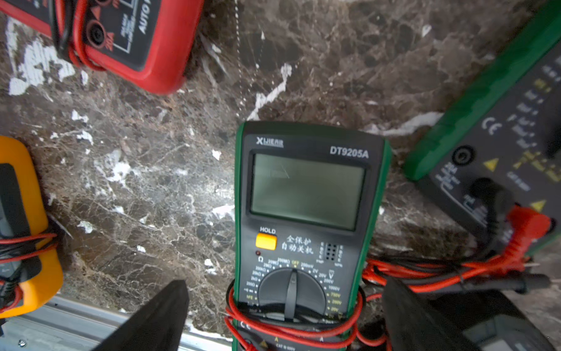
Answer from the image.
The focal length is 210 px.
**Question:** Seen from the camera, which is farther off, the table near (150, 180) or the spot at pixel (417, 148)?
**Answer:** The table near (150, 180), it's more distant.

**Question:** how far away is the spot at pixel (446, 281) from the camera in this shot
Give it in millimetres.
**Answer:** Roughly 122 mm.

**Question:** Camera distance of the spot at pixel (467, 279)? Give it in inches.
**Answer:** That's 4.8 in.

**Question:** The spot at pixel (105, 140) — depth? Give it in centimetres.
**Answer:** The spot at pixel (105, 140) sits about 16.6 cm away.

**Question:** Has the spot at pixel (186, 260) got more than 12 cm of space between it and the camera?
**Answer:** yes

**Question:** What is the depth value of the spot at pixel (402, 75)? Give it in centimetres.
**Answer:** That's 11.9 cm.

